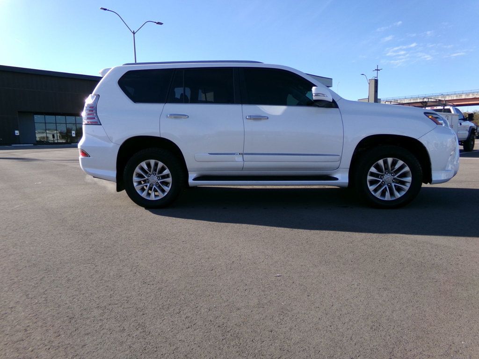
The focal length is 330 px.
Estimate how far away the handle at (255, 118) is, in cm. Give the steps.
Opposite edges: (245, 117), (268, 117)
True size: about 26.3 cm
Size in the image = 268 - 245 = 23 px
Depth = focal length * true size / size in the image = 330 * 26.3 / 23 = 377.3 cm
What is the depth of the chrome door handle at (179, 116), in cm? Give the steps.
Opposite edges: (167, 115), (188, 116)
True size: about 25.6 cm
Size in the image = sqrt((188 - 167)^2 + (116 - 115)^2) = 21 px
Depth = focal length * true size / size in the image = 330 * 25.6 / 21 = 402.3 cm
